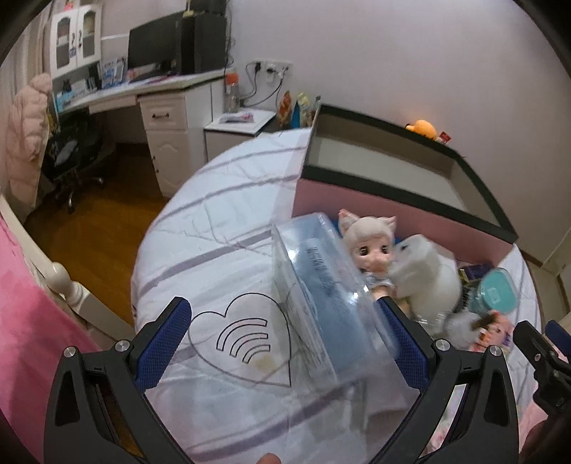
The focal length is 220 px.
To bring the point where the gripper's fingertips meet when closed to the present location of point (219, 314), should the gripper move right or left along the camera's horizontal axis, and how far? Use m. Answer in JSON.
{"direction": "left", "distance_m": 0.039}

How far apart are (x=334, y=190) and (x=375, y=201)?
3.6 cm

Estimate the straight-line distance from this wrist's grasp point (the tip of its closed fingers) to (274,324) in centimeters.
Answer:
2.3

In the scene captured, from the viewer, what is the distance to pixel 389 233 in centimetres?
14.6

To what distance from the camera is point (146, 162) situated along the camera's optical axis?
154.3cm

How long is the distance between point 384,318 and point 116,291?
1.134 m

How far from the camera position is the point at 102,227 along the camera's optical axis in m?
1.049

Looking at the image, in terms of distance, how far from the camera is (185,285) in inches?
5.61

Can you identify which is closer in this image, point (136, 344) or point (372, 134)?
point (136, 344)

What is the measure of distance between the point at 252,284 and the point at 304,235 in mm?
57

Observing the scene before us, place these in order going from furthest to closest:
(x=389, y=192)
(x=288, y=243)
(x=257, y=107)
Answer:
(x=257, y=107), (x=389, y=192), (x=288, y=243)

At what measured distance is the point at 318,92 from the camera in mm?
1084

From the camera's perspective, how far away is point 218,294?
0.142 metres

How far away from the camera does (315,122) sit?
24.9cm

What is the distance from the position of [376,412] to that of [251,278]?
12.7 centimetres

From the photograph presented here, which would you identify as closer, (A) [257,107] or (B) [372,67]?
(B) [372,67]

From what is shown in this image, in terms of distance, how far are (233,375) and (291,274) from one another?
7.1cm

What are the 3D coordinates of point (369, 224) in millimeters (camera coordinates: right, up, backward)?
(62, 7, -146)

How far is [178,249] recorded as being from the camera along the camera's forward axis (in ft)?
0.532

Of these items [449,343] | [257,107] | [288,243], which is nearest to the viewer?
[449,343]

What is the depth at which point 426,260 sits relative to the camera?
0.388ft

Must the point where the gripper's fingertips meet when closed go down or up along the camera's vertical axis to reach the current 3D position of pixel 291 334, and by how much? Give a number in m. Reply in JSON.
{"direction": "down", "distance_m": 0.028}

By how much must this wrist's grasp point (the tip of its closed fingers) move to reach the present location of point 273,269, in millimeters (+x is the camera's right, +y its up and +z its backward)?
(-5, 9, -29)

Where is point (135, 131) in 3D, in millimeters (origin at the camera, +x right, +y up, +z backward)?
(-1353, 970, -1559)

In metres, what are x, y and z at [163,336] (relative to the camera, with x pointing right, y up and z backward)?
(-0.049, -0.043, -0.076)

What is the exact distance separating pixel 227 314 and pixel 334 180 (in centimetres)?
12.7

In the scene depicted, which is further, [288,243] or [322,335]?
[288,243]
